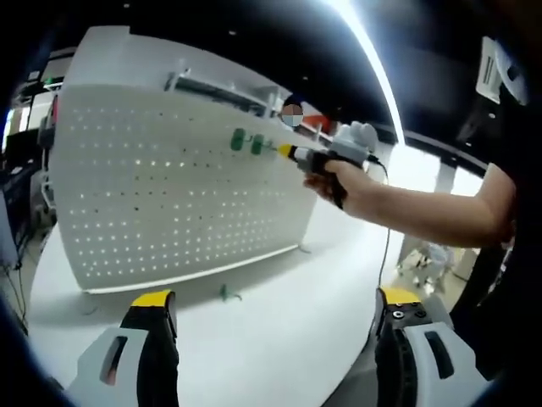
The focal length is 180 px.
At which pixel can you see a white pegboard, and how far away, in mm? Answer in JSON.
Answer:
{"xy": [169, 195], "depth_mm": 274}

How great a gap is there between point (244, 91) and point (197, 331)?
334.3 centimetres

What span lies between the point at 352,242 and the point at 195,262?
0.74 metres

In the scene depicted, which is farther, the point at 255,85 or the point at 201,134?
the point at 255,85

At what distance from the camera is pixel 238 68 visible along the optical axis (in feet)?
7.82

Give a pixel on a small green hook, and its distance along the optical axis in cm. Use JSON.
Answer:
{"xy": [227, 294], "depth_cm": 35.6}

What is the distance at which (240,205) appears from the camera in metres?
0.40

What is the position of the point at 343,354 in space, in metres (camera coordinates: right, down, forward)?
(0.135, 0.285, 0.245)

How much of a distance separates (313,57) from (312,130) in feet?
5.47

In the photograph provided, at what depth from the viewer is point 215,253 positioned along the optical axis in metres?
0.40

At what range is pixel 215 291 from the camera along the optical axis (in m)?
0.35

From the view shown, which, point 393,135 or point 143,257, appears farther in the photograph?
point 393,135

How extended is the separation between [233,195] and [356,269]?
51.1 cm

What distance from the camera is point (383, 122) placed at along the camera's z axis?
381.4 centimetres

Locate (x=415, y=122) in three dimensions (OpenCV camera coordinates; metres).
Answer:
(3.316, -1.996, 2.894)

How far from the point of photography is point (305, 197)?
57.4cm

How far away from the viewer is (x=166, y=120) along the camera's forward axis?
220 mm

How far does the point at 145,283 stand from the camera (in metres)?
0.28

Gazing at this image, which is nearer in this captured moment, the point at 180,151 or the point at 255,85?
the point at 180,151
